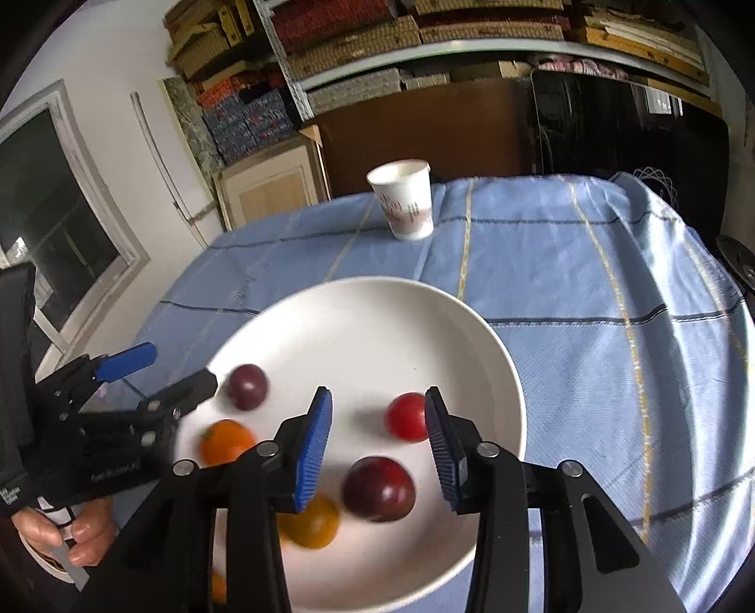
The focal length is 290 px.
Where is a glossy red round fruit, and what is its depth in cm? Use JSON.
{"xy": [405, 416], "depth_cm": 16.2}
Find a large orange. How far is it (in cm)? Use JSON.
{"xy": [226, 439], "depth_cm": 16.7}
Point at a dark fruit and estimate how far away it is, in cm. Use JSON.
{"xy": [378, 490], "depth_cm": 12.5}
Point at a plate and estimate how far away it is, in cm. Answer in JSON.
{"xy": [373, 339], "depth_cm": 24.2}
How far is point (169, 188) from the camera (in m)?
1.05
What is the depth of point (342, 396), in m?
0.21
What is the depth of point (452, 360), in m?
0.20
